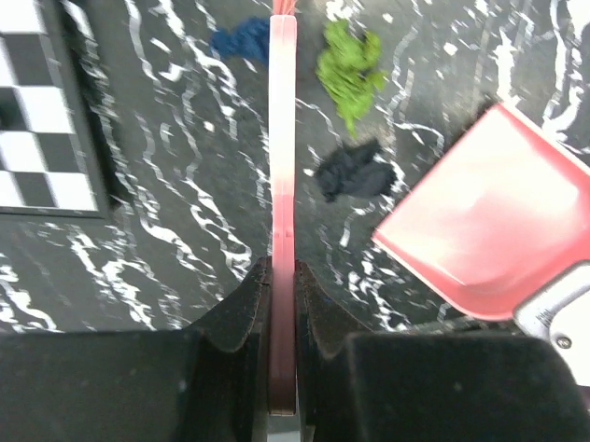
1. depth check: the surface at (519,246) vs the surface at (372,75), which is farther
Probably the surface at (519,246).
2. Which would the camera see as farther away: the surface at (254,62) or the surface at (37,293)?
The surface at (37,293) is the farther one.
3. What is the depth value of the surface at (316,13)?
Roughly 10.0in from the viewpoint.
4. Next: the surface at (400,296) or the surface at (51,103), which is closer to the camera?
The surface at (51,103) is nearer.
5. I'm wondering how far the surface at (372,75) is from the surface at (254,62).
Somewhere around 3.5in.
